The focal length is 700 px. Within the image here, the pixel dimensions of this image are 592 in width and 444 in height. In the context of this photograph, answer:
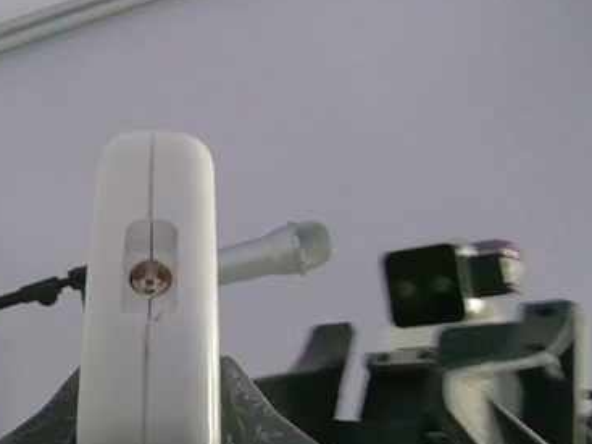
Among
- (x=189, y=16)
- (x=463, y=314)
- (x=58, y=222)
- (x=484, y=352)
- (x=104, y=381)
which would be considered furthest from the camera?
(x=189, y=16)

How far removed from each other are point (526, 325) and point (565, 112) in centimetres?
69.7

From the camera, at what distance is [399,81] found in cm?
92.2

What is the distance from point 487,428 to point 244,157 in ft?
2.209

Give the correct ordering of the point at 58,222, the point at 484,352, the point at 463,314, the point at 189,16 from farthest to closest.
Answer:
the point at 189,16
the point at 58,222
the point at 463,314
the point at 484,352

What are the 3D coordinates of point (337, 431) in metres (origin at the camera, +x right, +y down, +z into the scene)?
(0.017, 0.089, 0.295)

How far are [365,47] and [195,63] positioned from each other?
0.215 meters

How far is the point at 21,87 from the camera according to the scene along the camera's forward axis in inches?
34.21

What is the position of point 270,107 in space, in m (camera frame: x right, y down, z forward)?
(-0.037, -0.143, 0.899)

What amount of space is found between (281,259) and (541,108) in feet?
1.536

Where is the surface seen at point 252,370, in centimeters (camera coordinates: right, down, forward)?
(-5.4, 17.9, 82.9)

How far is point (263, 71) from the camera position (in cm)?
90.7

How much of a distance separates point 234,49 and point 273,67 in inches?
2.16

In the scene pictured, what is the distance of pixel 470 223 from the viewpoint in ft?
2.930

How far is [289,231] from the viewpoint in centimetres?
63.0

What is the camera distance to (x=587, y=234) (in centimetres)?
90.4

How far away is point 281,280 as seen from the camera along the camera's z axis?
0.856 meters

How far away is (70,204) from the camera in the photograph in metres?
0.847

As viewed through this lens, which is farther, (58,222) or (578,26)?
(578,26)

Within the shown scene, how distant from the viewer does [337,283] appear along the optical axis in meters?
0.862

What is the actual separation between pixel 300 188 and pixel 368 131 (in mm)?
111

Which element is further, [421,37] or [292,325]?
[421,37]
